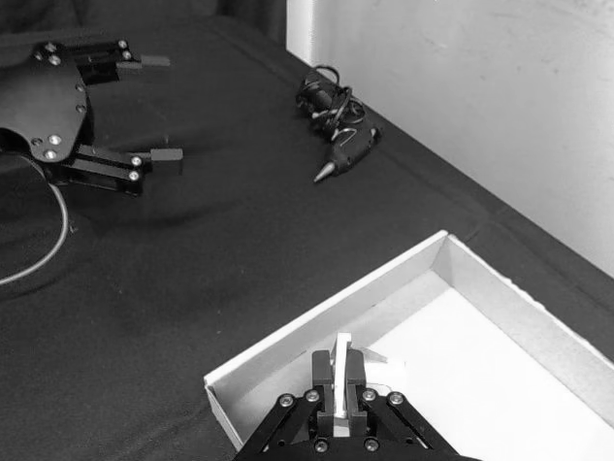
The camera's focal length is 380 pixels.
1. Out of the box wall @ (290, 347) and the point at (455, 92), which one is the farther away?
point at (455, 92)
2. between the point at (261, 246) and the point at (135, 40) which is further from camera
point at (135, 40)
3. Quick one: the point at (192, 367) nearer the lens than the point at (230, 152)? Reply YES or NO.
YES
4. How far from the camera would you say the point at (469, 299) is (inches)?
11.6
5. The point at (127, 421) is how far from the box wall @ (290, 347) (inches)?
3.9
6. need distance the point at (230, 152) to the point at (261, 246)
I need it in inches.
5.1
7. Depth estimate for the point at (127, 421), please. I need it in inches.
8.3
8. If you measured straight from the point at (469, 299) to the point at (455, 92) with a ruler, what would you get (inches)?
20.4
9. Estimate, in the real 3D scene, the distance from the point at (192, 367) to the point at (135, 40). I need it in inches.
20.2
